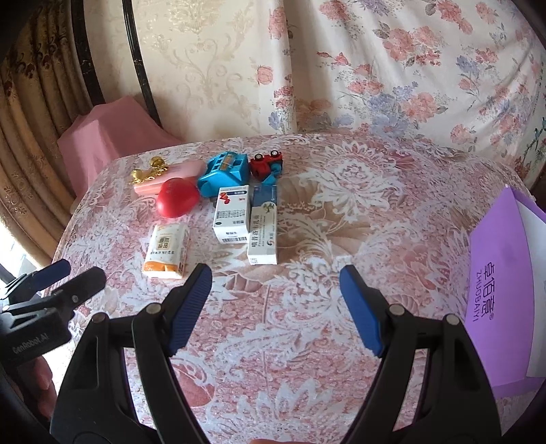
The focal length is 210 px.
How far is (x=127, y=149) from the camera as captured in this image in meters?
0.568

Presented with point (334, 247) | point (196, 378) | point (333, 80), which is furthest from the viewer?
point (333, 80)

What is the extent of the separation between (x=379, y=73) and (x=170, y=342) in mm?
683

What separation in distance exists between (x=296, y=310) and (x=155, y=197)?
0.999ft

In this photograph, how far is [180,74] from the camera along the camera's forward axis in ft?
1.883

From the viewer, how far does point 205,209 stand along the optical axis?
309 mm

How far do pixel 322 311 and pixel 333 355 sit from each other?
5.2cm

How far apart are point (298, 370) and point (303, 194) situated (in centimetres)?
23.8

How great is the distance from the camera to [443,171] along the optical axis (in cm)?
33.0

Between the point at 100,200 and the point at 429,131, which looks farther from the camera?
the point at 429,131

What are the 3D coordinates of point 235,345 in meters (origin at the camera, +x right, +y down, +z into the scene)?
(-0.042, 0.140, 0.186)

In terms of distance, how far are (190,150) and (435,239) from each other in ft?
1.610

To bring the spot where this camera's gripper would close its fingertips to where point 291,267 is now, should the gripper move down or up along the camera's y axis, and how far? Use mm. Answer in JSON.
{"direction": "down", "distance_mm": 28}

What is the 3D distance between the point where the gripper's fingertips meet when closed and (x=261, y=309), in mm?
109

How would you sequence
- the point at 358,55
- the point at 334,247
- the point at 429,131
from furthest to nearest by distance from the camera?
the point at 429,131 > the point at 358,55 > the point at 334,247

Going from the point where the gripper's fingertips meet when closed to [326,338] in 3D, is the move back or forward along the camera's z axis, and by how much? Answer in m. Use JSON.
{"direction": "forward", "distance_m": 0.054}

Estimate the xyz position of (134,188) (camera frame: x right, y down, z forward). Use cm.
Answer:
(-26.3, -4.4, 32.5)

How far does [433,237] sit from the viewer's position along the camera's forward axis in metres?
0.239

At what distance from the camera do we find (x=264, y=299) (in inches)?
8.63

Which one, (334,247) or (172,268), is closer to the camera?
(172,268)

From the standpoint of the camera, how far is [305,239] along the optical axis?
0.264m

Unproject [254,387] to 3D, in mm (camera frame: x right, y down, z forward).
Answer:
(-22, 174, 155)

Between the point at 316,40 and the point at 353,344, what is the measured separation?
0.640m

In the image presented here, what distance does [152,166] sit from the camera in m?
0.324

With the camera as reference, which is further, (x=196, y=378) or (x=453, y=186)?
(x=453, y=186)

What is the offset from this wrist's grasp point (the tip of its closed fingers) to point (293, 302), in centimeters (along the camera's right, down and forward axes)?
(1.8, 6.1, 8.5)

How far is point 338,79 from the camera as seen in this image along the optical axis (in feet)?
1.632
